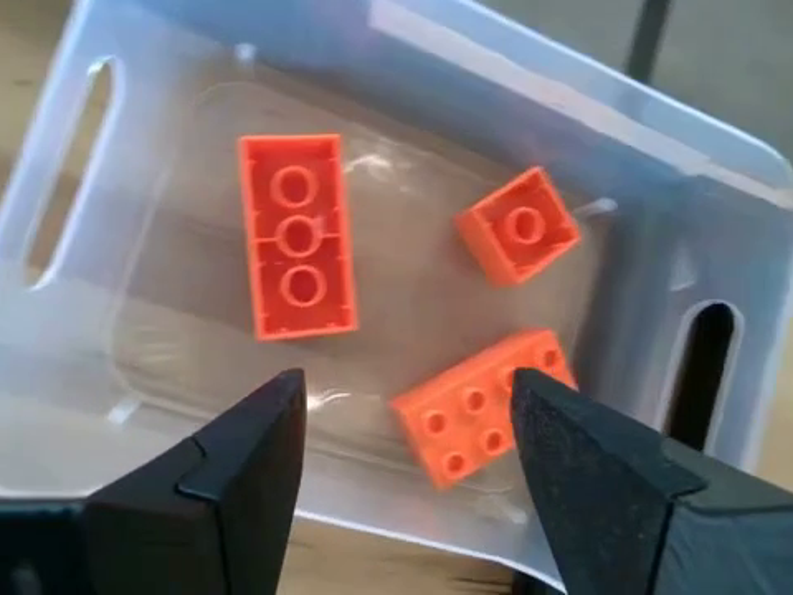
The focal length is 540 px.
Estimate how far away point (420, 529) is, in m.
0.211
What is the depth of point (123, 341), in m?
0.188
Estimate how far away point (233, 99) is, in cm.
19.3
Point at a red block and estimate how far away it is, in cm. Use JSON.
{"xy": [296, 225], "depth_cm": 17.4}
